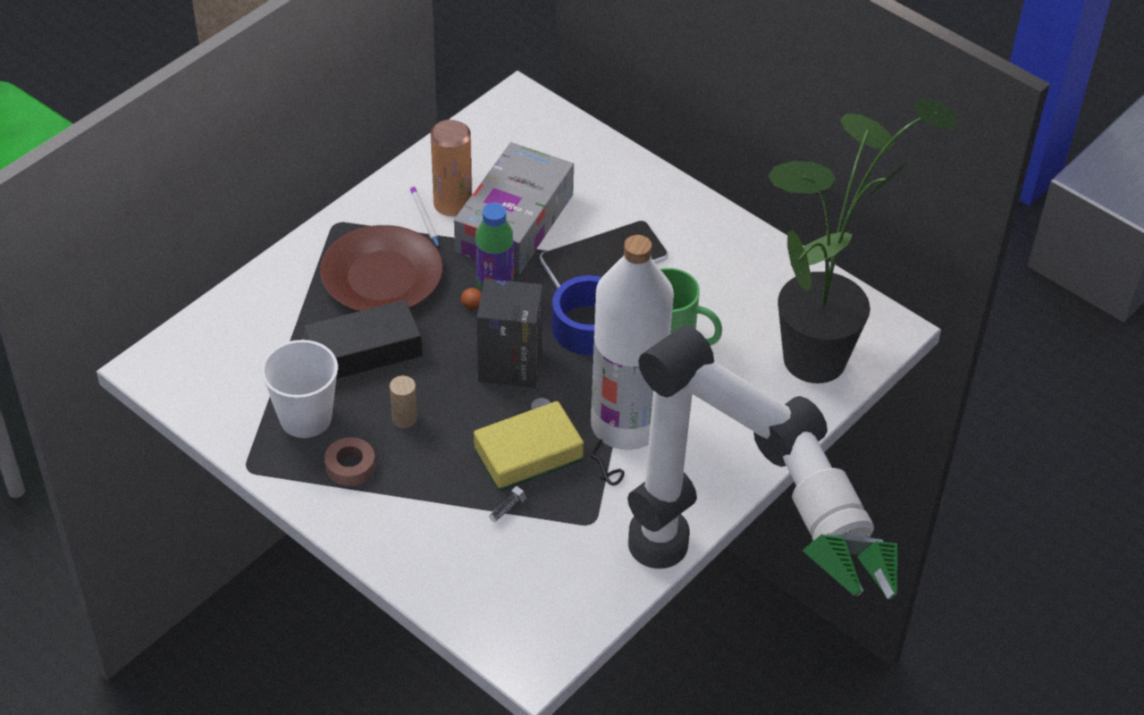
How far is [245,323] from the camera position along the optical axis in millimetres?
2574

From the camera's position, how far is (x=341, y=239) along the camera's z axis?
8.696 ft

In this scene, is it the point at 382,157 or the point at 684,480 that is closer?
the point at 684,480

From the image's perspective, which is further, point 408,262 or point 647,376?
point 408,262

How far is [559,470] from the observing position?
242.7 cm

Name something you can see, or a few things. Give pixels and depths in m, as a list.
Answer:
- pen [424, 215]: 2.694 m

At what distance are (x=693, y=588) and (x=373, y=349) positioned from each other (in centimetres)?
109.1

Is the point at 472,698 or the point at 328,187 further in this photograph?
the point at 472,698

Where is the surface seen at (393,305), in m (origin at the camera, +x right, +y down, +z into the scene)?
(-0.225, -0.066, 2.545)

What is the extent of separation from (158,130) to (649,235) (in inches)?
25.99

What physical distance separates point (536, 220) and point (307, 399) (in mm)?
428

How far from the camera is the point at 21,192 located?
251.2 cm

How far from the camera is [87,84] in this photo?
4.213 metres

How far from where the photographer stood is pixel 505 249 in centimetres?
255.7

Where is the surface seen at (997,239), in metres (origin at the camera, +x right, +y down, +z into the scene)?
(0.541, -0.150, 2.565)

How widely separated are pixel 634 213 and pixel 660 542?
0.572 meters

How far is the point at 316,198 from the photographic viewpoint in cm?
301.1

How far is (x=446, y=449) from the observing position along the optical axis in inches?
96.27
